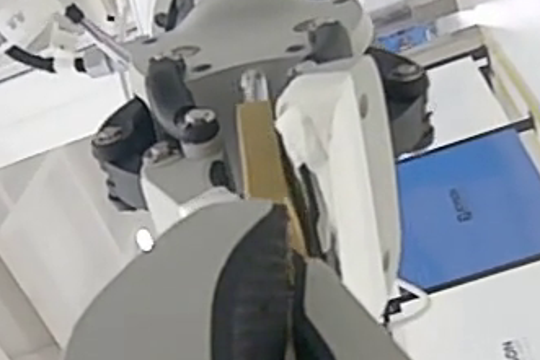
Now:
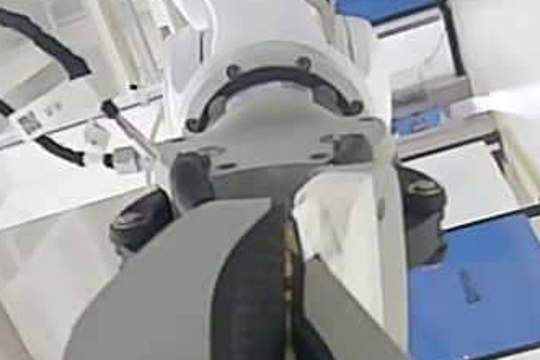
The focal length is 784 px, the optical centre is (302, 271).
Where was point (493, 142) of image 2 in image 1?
[480, 57]
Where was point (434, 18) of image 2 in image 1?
out of view
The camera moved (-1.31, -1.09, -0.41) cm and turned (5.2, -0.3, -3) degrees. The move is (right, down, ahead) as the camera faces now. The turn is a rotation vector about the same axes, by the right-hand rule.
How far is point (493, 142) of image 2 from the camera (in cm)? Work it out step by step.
In image 1: (480, 57)
Lens distortion: small
With the camera's turn undone = (480, 57) rotated by (-5.2, 0.3, 3) degrees = (490, 141)
Parallax in x = 490 − 493 = -3 px, too small to triangulate
Depth by eye ≈ 577.1 cm
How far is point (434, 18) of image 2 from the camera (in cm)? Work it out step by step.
In image 1: out of view, so can't triangulate
Depth by eye ≈ 617.7 cm
